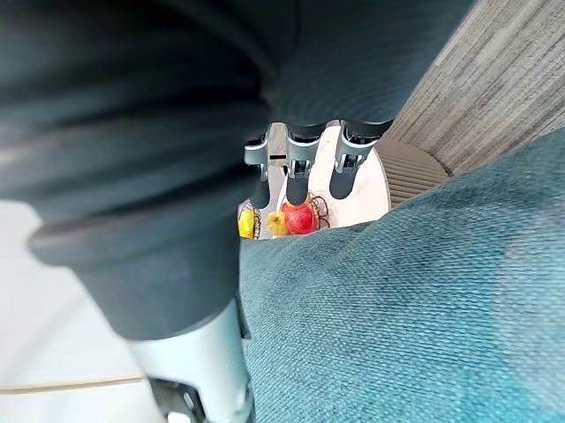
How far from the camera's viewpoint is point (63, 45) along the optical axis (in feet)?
0.11

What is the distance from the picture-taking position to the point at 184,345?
68 mm

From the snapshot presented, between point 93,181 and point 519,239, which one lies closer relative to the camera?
point 93,181

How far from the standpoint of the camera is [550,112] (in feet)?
1.72

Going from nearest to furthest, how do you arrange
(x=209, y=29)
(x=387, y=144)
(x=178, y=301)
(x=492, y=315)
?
(x=209, y=29) → (x=178, y=301) → (x=492, y=315) → (x=387, y=144)

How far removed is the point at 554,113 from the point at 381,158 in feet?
1.11

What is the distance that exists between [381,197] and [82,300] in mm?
957

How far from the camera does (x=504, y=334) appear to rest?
0.11m

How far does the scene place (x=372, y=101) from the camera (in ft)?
0.25

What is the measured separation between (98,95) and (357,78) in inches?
2.30

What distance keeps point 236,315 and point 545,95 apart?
78.2 centimetres

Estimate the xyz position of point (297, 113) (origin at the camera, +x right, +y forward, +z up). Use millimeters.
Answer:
(7, 78, 32)

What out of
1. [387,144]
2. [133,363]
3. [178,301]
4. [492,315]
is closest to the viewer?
[178,301]

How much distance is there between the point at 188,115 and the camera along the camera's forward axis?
1.83 inches

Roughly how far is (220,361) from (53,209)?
55 millimetres

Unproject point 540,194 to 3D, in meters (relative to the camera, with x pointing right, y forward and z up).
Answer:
(0.126, 0.125, 0.014)

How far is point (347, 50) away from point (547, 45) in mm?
792

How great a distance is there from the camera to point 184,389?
2.89 inches

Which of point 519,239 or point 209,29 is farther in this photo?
point 519,239

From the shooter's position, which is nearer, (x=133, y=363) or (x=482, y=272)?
(x=482, y=272)

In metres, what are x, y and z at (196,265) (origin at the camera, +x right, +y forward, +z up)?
(-0.018, 0.061, -0.010)

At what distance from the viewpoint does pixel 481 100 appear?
2.141ft

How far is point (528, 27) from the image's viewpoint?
22.10 inches
